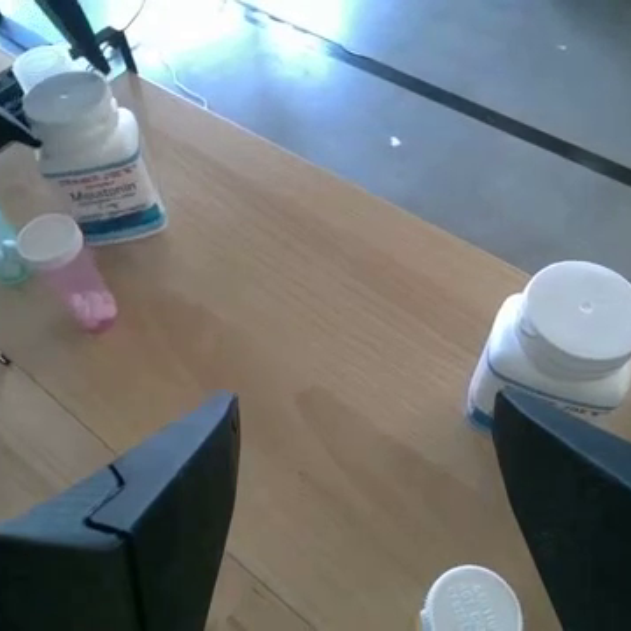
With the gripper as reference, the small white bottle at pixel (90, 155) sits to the left.
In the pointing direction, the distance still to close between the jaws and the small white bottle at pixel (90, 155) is 7.5 inches.
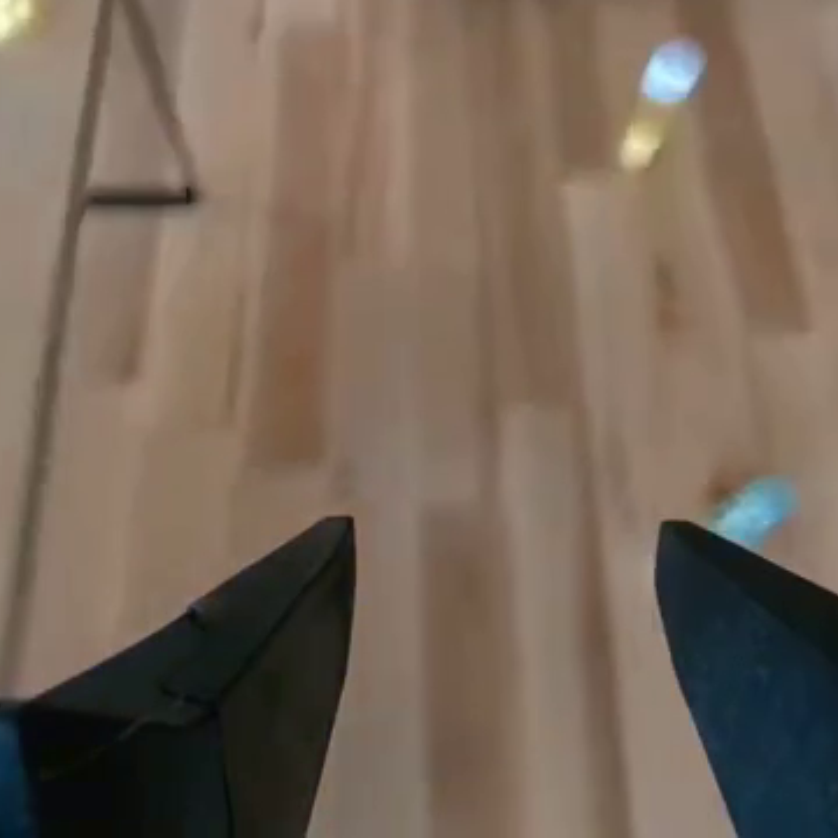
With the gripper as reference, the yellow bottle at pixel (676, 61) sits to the right.
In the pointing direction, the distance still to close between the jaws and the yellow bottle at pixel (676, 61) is 13.4 inches.
